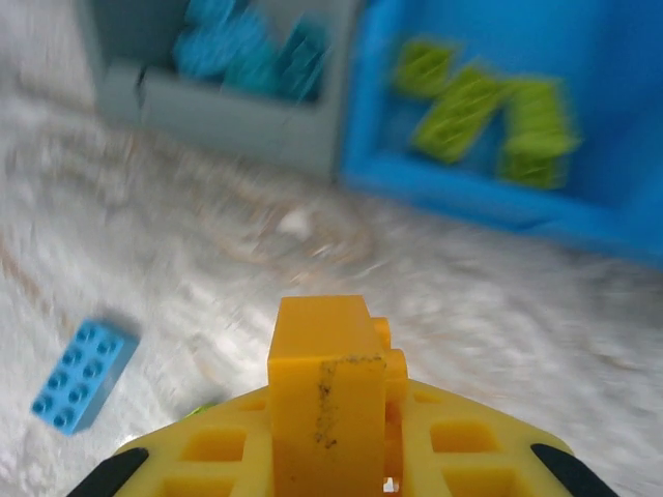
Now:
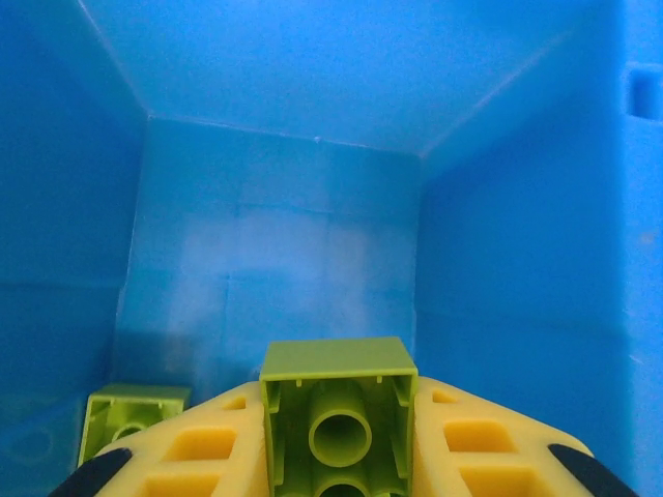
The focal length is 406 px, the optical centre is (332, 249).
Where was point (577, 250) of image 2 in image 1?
out of view
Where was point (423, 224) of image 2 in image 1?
out of view
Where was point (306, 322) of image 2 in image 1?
[520, 46]
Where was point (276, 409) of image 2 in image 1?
on the gripper
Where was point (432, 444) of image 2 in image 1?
on the gripper
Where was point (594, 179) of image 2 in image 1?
out of view
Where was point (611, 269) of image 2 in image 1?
out of view
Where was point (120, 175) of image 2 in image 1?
out of view
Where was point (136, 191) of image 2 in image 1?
out of view
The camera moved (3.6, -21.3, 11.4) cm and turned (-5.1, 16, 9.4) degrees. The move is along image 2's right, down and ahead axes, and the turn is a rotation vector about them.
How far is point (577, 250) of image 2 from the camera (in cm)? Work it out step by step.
Match in image 1: out of view, so can't triangulate
Depth ~ 9.5 cm
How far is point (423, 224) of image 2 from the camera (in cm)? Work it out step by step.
Match in image 1: out of view, so can't triangulate
Depth ~ 18.1 cm
